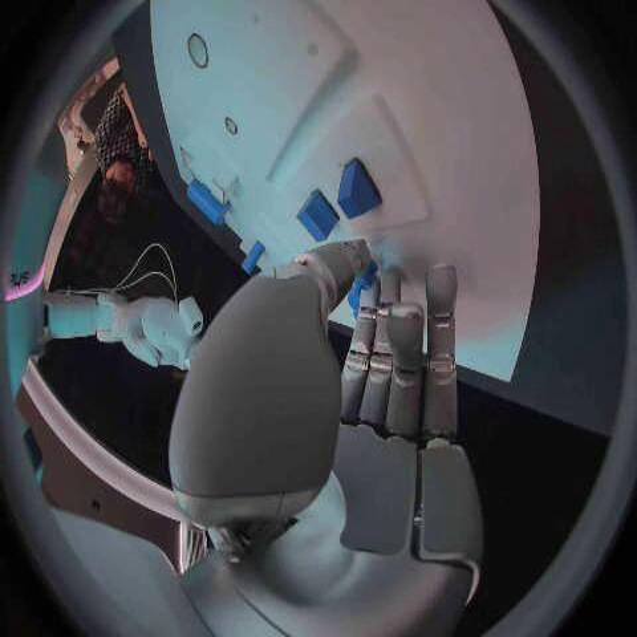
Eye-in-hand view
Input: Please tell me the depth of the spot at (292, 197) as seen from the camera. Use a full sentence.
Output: In camera coordinates, the spot at (292, 197) has a depth of 12.8 centimetres.
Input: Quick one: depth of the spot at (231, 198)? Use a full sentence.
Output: The range from the camera to the spot at (231, 198) is 19.9 centimetres.
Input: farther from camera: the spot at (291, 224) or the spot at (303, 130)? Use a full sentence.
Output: Seen from the camera, of the spot at (291, 224) and the spot at (303, 130) the further one is the spot at (291, 224).
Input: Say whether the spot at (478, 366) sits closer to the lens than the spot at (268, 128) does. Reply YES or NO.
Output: NO
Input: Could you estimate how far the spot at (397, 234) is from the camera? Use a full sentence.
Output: In camera coordinates, the spot at (397, 234) has a depth of 9.7 centimetres.
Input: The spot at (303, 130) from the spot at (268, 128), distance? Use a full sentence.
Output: Taking depth into account, the spot at (303, 130) and the spot at (268, 128) are 2.4 centimetres apart.
